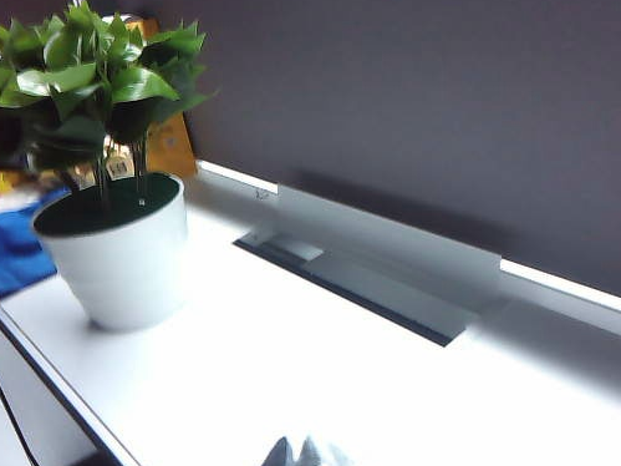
Give me the range from the camera to the grey divider panel seen at 479,109.
54.5 centimetres

how far the grey divider panel seen at 479,109 from the spot at pixel 15,237
67.1 centimetres

From the camera's point of view, is the spot at pixel 412,115 more than 30 centimetres away?
Yes

I'd like the distance from the camera to the spot at pixel 427,23.
54.6 centimetres

How far back from the lens is the spot at pixel 337,155?
74.7 centimetres

Depth of the spot at pixel 478,441 from the viewer?
43.9 centimetres

